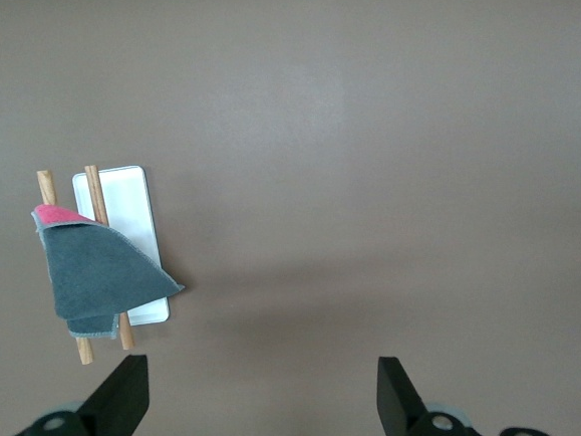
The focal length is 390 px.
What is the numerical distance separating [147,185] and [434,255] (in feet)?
1.463

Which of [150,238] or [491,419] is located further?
[491,419]

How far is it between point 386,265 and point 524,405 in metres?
0.325

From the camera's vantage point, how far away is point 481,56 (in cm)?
55.1

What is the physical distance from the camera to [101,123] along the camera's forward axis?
0.567 metres

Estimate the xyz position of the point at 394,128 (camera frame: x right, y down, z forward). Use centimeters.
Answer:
(15.2, -13.1, 56.5)

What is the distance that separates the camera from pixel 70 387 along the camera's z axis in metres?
0.622

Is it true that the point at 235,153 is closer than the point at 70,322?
No

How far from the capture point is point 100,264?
0.472 m

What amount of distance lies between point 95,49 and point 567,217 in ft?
2.420

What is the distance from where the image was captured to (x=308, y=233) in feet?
1.923

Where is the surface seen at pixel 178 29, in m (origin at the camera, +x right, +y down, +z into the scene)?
(-0.160, -0.268, 0.549)

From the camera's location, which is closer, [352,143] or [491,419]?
[352,143]

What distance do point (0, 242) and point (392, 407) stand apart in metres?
0.667

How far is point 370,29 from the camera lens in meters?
0.547

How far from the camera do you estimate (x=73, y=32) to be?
550 mm

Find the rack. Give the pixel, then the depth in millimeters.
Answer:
[95,194], 479 millimeters

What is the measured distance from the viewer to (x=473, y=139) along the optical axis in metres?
0.566
